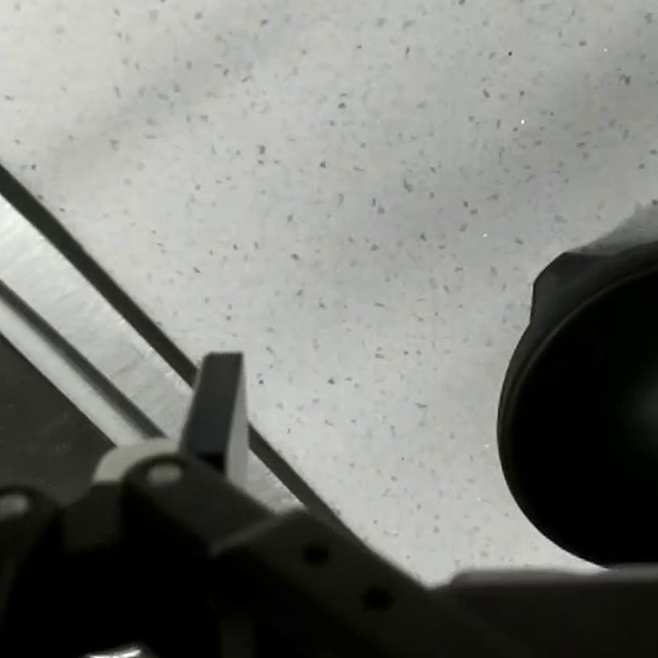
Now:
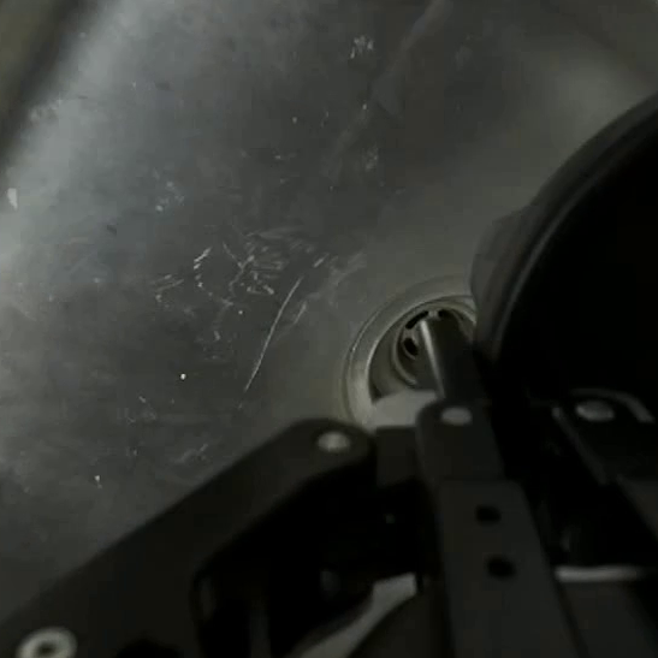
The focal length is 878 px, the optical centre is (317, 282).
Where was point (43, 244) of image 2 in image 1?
out of view
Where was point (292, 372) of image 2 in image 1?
out of view
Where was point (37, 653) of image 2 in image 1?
on the gripper
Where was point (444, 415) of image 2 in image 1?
on the gripper
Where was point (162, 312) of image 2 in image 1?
out of view
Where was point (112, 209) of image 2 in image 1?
out of view
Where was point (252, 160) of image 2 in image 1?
out of view
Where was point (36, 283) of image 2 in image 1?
out of view
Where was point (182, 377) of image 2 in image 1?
out of view
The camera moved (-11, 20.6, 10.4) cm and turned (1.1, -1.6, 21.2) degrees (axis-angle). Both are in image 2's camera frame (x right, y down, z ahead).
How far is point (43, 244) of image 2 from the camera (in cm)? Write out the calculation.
Same point in image 1: out of view, so can't triangulate
Depth ≈ 39.2 cm
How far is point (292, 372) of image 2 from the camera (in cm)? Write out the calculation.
Same point in image 1: out of view, so can't triangulate
Depth ≈ 43.8 cm
